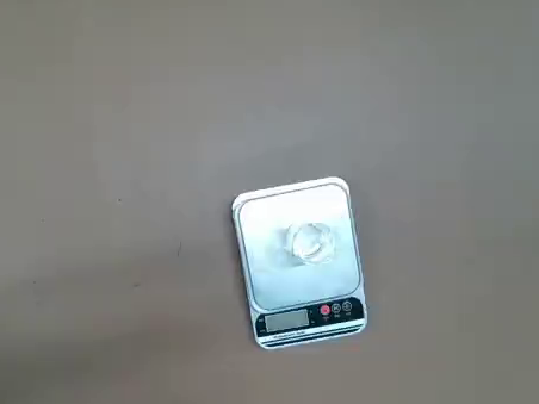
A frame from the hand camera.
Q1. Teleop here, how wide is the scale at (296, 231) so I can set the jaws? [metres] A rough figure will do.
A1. 0.14 m

